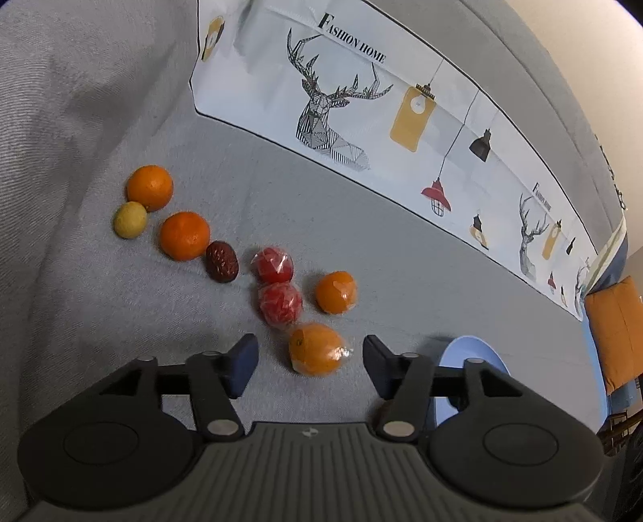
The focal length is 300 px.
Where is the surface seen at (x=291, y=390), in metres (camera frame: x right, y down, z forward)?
(-0.016, 0.088, 0.204)

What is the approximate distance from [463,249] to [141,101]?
0.520 meters

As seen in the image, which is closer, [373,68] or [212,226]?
[212,226]

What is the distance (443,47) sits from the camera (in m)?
0.383

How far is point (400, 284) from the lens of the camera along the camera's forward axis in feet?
1.112

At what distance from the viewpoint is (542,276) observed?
704mm

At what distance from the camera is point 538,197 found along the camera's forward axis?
599mm

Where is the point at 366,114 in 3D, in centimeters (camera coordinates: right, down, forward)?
(8.5, -24.7, 42.9)

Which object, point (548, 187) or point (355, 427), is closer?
point (355, 427)

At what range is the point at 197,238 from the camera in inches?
8.04

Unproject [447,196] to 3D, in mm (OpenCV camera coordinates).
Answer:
(252, -137, 512)

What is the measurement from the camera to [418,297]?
34.5cm

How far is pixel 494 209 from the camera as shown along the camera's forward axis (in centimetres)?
57.2

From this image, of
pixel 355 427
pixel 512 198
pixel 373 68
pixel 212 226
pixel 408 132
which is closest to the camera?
pixel 355 427

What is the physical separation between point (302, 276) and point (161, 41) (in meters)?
0.239

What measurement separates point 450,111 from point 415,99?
77mm

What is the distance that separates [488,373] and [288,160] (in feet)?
1.068

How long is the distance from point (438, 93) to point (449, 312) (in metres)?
0.381

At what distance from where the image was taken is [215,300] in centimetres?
21.0

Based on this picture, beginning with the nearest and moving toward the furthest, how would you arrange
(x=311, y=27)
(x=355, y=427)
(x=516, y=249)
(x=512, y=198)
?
(x=355, y=427), (x=311, y=27), (x=512, y=198), (x=516, y=249)

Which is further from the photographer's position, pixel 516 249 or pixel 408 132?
pixel 516 249

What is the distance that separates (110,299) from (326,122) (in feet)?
1.239

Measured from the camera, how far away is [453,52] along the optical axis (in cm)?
38.9
